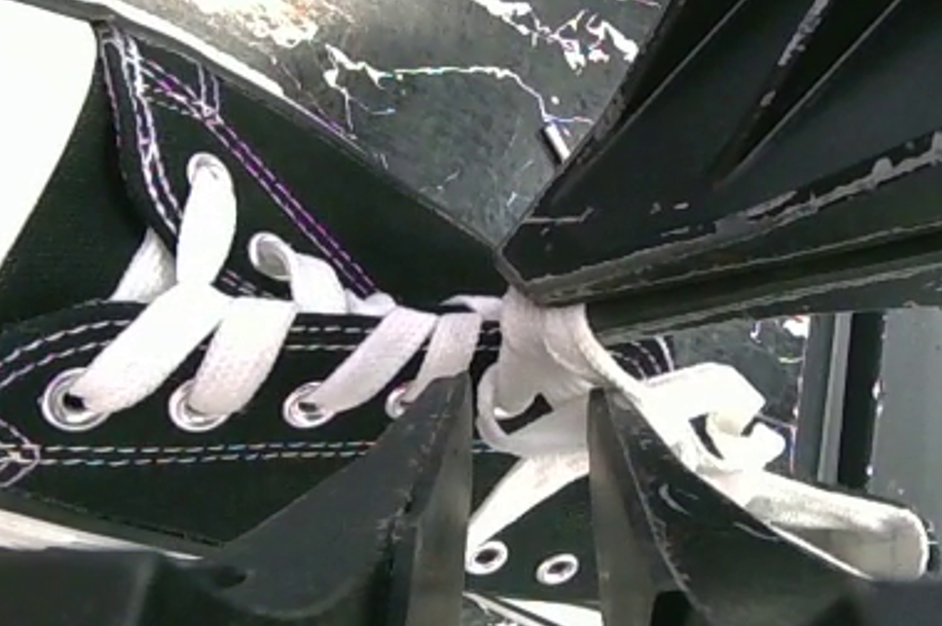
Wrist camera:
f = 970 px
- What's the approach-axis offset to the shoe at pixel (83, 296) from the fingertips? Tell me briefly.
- 0.5 cm in the pointing direction.
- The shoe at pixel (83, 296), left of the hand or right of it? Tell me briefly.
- Easy: left.
